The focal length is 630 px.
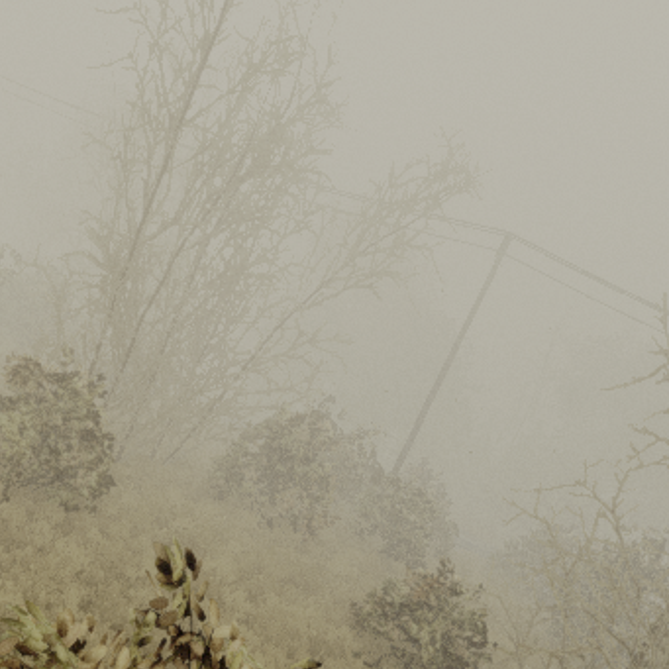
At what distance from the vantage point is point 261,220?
13.1 m

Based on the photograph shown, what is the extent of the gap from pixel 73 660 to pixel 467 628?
9440mm

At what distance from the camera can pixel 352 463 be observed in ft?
69.6

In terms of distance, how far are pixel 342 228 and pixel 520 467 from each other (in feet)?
71.3

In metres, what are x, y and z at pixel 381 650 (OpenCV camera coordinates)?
(0.80, 5.87, 11.61)

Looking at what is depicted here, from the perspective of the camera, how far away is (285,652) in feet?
28.0

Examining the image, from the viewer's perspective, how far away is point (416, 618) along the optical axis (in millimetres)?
10670

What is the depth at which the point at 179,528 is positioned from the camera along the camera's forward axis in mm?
11473

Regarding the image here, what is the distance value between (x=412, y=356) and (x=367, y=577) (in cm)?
3284

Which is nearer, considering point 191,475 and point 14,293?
point 191,475

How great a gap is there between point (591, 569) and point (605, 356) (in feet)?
97.1

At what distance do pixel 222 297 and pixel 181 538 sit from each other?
19.9 ft

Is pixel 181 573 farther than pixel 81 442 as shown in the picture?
No

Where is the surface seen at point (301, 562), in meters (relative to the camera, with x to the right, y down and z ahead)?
(-0.76, 4.79, 12.95)

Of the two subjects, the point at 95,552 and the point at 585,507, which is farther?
the point at 585,507

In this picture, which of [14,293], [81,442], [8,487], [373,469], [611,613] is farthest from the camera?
[14,293]

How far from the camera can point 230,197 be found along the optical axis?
47.6 ft

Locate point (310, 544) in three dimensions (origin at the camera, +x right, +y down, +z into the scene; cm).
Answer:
(-66, 520, 1532)

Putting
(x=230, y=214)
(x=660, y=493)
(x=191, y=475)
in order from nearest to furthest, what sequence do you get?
(x=230, y=214) → (x=191, y=475) → (x=660, y=493)

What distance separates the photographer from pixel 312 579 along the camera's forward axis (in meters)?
12.5

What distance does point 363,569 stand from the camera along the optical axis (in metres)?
16.3

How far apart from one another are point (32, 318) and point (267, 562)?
16620 mm
